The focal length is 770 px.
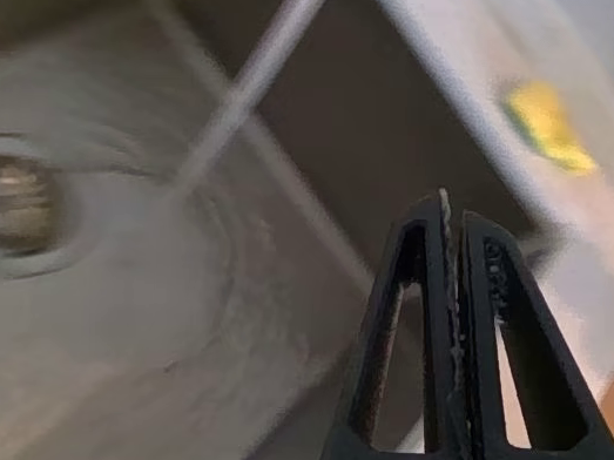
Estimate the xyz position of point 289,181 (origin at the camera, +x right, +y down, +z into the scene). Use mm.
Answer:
(-13, -48, 770)

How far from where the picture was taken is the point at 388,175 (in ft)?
2.28

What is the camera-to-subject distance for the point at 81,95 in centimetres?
70.3

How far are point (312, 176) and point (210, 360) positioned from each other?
0.21 metres

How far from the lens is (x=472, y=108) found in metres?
0.63

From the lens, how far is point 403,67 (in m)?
0.64

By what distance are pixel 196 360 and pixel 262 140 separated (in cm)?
23.6

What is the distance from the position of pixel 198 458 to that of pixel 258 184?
27.5 cm

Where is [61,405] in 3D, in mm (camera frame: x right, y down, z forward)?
(-179, 131, 579)

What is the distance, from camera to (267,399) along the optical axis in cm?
67.1

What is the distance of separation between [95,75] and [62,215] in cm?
14.9

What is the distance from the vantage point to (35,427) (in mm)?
562

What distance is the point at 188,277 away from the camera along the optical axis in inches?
26.91

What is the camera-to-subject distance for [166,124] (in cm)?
73.8

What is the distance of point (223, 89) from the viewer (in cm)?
77.1

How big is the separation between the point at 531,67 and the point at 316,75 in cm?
19.6

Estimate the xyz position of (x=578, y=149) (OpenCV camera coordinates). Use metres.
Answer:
(0.240, -0.070, 0.650)

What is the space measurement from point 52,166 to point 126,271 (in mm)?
107
